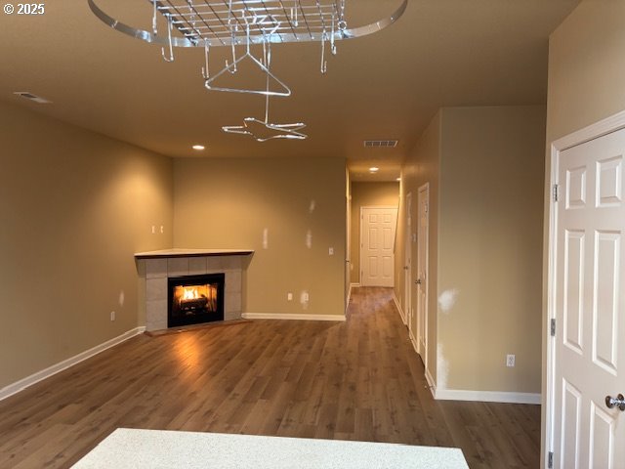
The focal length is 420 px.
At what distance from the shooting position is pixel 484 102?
3500 millimetres

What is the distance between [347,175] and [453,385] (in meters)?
4.21

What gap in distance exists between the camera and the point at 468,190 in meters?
3.65

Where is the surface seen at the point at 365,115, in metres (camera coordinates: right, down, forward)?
(0.50, -1.12, 3.99)

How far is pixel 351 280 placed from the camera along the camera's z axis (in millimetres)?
10273

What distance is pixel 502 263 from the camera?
361 cm

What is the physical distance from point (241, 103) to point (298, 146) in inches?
82.7

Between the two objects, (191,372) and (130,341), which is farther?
(130,341)

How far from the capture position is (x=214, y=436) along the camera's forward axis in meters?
1.21

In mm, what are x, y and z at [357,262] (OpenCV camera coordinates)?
(1115, 683, 10352)

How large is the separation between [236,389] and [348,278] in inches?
167

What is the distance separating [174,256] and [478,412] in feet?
14.3

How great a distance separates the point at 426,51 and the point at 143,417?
10.9 feet

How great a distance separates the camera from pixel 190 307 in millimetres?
6367

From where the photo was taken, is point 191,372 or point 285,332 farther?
point 285,332

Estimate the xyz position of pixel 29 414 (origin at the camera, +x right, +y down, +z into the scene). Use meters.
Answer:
(-2.23, 1.42, 3.33)

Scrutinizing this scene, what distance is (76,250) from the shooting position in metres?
4.55

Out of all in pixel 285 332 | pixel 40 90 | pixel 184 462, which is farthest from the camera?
pixel 285 332

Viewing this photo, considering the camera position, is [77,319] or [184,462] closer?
[184,462]

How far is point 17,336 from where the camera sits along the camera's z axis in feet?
12.4

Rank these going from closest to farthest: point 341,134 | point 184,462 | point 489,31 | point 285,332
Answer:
1. point 184,462
2. point 489,31
3. point 341,134
4. point 285,332

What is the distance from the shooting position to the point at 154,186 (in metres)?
6.27

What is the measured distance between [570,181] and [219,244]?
558 cm
